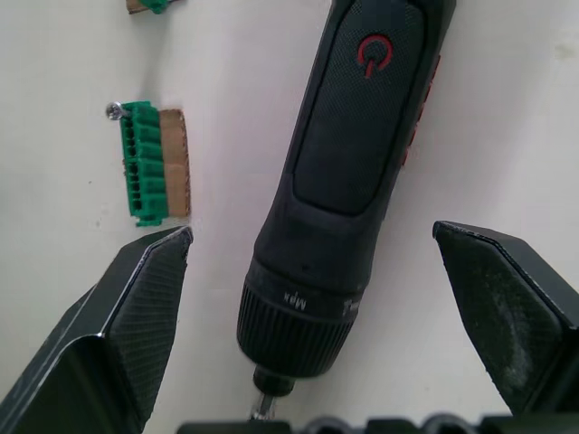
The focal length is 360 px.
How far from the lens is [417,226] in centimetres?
10.9

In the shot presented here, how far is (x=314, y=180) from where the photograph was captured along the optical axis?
0.332 ft

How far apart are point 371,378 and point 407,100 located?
0.089 metres

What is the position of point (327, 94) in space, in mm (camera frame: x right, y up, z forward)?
(10, 33, 98)

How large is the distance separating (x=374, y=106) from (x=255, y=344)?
8.0 centimetres

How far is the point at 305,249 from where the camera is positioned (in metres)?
0.104

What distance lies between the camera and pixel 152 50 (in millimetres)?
139

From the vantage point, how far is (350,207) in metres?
0.099

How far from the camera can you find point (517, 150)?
4.10 inches

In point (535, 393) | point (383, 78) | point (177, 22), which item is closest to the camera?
point (535, 393)

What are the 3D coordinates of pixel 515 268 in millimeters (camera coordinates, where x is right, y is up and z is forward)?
(45, -11, 70)

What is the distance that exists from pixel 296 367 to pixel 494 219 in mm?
75

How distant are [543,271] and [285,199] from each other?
0.214 feet

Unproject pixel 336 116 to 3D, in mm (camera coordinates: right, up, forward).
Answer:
(13, 27, 97)

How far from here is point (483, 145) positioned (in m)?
0.106

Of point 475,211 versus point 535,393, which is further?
point 475,211

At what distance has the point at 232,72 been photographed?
0.130 meters

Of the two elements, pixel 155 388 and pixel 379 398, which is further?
pixel 379 398

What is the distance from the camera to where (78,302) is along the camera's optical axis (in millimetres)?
64

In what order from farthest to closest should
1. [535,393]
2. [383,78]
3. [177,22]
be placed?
[177,22] → [383,78] → [535,393]

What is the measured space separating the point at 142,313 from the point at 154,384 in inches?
0.67

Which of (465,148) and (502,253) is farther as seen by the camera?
(465,148)

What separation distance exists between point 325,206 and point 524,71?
0.071 m
